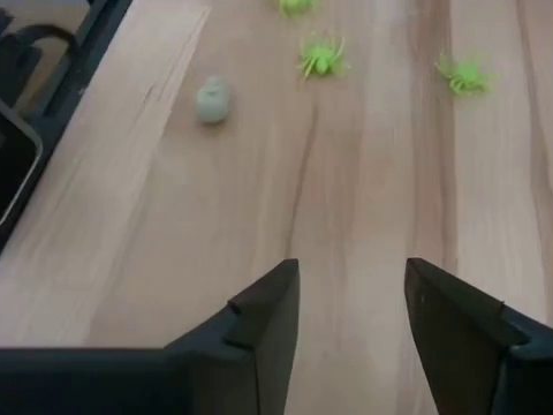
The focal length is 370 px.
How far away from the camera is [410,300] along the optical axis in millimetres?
96

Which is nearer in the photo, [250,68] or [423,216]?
[423,216]

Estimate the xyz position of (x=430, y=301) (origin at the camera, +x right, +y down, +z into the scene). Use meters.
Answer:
(0.035, 0.022, 0.083)

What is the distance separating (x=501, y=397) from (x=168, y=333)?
0.121m

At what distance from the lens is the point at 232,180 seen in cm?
17.4

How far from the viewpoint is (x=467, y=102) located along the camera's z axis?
0.629ft

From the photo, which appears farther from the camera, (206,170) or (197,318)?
(206,170)

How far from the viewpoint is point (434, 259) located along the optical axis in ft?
0.526

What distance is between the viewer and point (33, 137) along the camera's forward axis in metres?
0.164

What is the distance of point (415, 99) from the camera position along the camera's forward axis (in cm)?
19.2

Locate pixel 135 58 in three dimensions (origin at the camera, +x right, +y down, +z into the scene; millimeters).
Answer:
(-74, -79, 205)

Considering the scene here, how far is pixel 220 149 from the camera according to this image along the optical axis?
7.11 inches

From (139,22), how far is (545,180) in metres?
0.231

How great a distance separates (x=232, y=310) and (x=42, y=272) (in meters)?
0.120

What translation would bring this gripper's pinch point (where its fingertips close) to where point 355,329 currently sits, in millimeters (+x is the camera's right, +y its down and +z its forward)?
(11, 30, 42)

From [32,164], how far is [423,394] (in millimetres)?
184

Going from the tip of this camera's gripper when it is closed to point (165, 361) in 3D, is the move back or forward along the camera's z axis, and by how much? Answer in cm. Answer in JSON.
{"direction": "back", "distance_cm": 7.0}

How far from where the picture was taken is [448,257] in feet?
0.528

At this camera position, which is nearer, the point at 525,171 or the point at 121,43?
the point at 525,171

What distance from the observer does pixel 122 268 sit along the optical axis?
159 mm

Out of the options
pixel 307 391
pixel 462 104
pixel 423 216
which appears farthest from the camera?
pixel 462 104

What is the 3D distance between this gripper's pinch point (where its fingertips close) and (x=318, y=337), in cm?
5.2

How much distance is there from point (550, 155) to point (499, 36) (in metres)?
0.083

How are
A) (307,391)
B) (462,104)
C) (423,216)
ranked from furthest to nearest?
1. (462,104)
2. (423,216)
3. (307,391)

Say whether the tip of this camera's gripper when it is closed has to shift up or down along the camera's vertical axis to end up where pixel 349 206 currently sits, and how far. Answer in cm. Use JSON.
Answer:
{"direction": "up", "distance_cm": 2.0}

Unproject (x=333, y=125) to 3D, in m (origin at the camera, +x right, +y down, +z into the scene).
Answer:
(0.029, -0.041, 0.186)

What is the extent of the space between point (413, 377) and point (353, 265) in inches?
1.96
